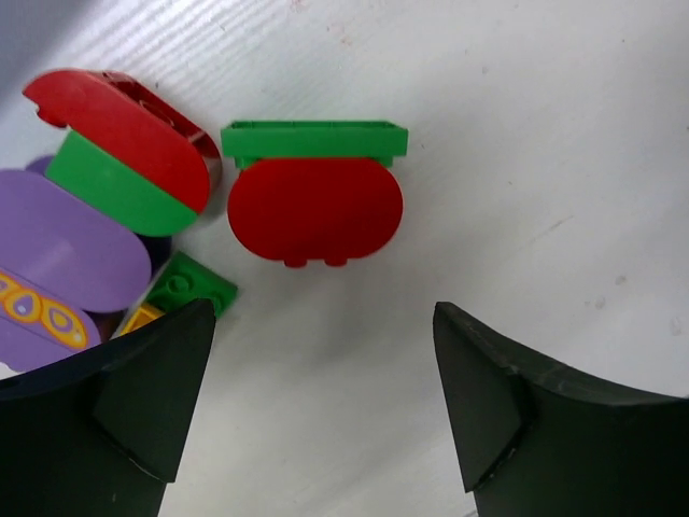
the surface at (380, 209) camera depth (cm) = 15.5
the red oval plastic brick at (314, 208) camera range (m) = 0.152
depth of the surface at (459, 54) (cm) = 16.6
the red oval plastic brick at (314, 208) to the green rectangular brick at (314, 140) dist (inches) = 0.9
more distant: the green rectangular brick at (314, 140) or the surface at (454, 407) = green rectangular brick at (314, 140)
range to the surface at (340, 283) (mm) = 200
